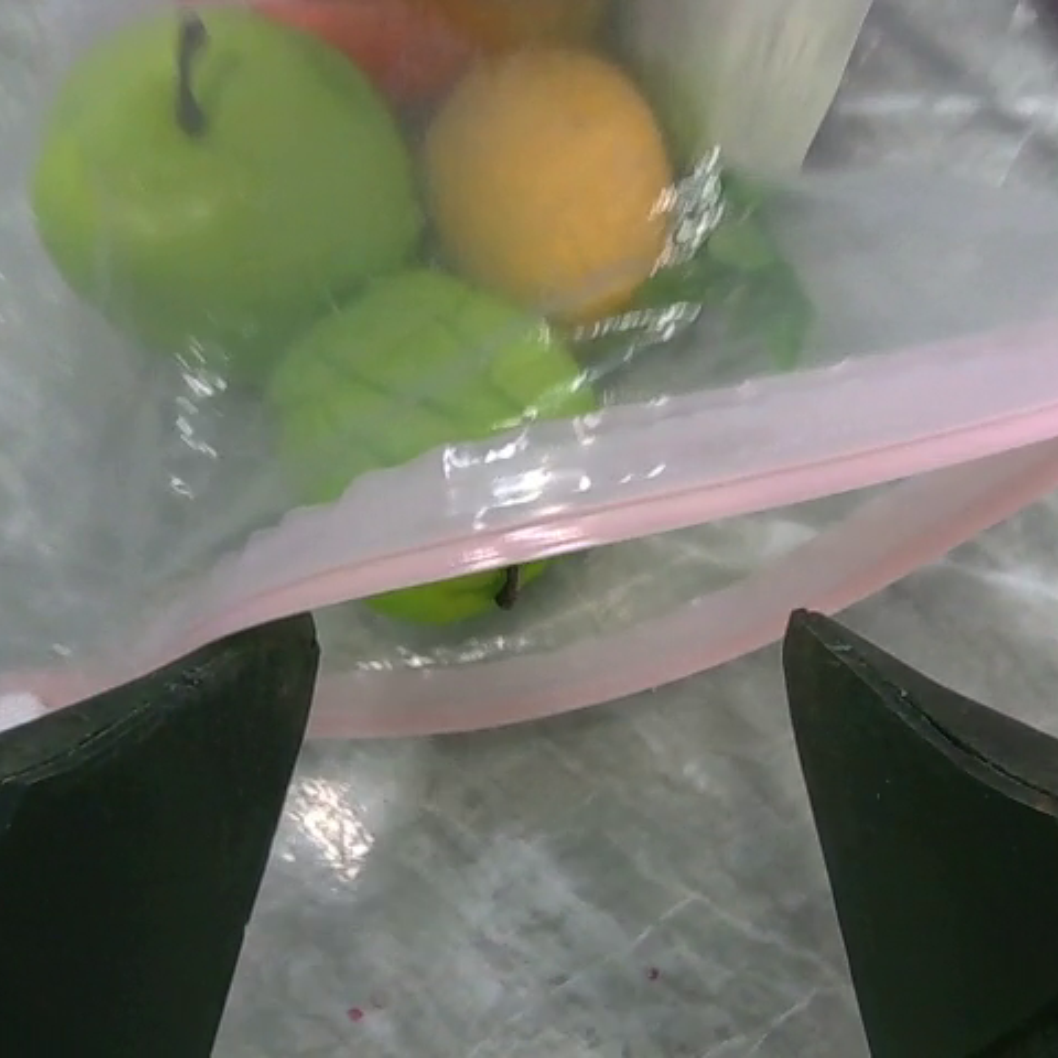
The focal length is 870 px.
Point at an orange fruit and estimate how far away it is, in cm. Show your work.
Location: (547, 164)
Opposite edges: (428, 186), (668, 186)
Size in pixels = 668 - 428 = 240 px
Actual size: about 5.3 cm
Depth = focal length * actual size / size in pixels = 870 * 5.3 / 240 = 19.2 cm
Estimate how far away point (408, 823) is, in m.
0.20
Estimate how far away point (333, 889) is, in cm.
19.9
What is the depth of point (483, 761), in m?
0.21
